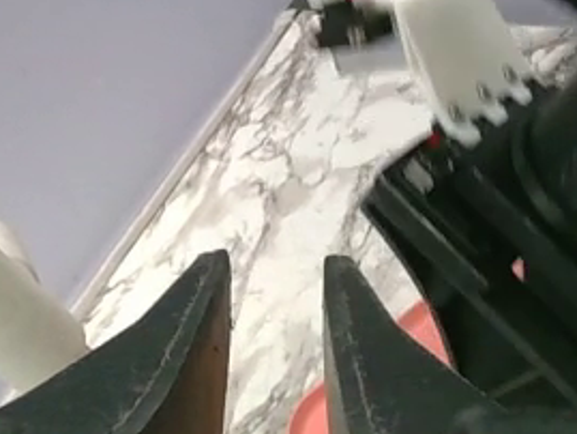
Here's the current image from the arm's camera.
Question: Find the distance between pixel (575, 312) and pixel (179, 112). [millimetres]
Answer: Around 614 millimeters.

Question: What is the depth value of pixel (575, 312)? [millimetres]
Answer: Around 258 millimeters.

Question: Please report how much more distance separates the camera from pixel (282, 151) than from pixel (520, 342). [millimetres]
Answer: Around 494 millimeters.

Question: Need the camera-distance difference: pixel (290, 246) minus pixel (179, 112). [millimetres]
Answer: Around -141 millimeters.

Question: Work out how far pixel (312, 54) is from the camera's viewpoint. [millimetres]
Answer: Around 827 millimeters.

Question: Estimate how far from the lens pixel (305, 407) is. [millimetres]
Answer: Around 577 millimeters.

